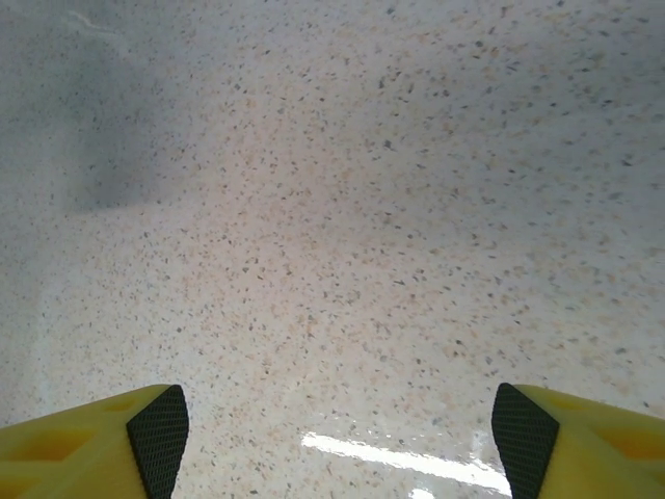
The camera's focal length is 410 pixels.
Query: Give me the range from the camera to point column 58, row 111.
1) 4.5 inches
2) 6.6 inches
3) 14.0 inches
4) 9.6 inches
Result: 3)
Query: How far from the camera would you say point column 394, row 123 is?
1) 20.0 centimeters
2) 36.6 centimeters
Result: 1)
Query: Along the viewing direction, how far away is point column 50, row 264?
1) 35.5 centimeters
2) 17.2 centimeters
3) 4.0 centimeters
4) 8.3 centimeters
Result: 1)
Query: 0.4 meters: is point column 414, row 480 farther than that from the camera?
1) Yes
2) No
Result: 2)
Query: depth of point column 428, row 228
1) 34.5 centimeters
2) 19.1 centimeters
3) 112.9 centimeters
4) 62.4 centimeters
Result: 2)
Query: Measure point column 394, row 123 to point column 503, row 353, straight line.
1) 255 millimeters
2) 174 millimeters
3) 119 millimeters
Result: 3)
